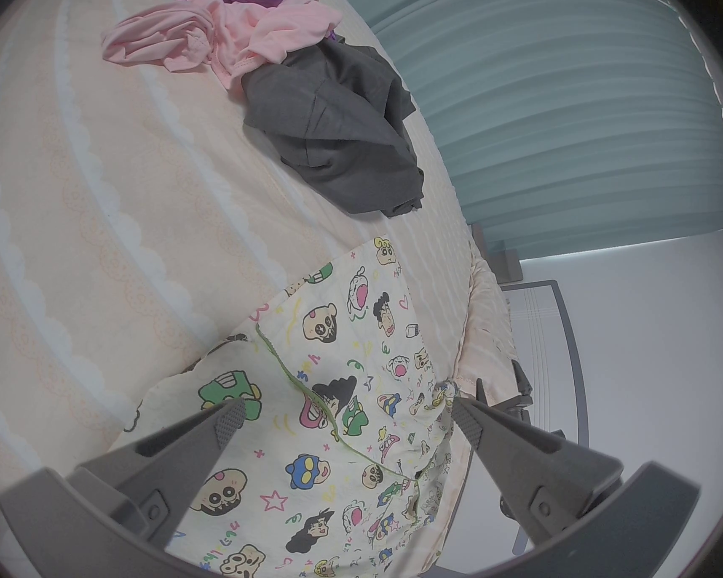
> How far does the spot at pixel (227, 225) lie from the point of view of this shot?
It's roughly 15.1cm from the lens.
> In the actual world, the spot at pixel (148, 318) is how far from the spot at pixel (534, 235)?
Roughly 184.4cm in a straight line.
> What's the 3D distance the spot at pixel (414, 430) to the spot at pixel (227, 225)?
Around 39.0cm, point to point.
> I'd like to know how much farther the spot at pixel (444, 315) is than the spot at pixel (196, 361) from where the camera is.
Roughly 41.0cm farther from the camera.
